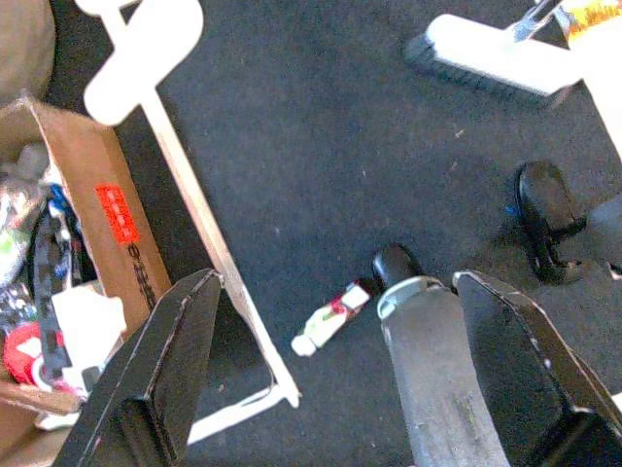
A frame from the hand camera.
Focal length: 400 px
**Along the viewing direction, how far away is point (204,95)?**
68.0 cm

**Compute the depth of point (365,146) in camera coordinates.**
64.3 cm

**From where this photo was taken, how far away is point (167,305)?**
8.3 cm

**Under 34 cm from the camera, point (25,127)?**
no

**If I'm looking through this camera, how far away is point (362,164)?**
64.5 cm

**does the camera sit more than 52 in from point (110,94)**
no

